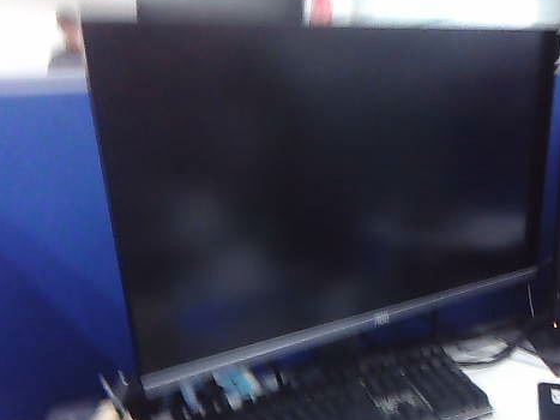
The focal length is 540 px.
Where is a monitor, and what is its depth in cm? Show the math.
Pixel: (317, 185)
Edge pixels: (321, 28), (321, 342)
Span in the image = 342 − 28 = 314 px
Real span ≈ 36.1 cm
Depth = focal length × real span / span in the image = 540 × 36.1 / 314 = 62.1 cm
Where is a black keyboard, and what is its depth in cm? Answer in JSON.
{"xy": [336, 413], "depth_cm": 68.5}
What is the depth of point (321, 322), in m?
0.68
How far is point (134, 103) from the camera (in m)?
0.50
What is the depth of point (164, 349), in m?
0.58
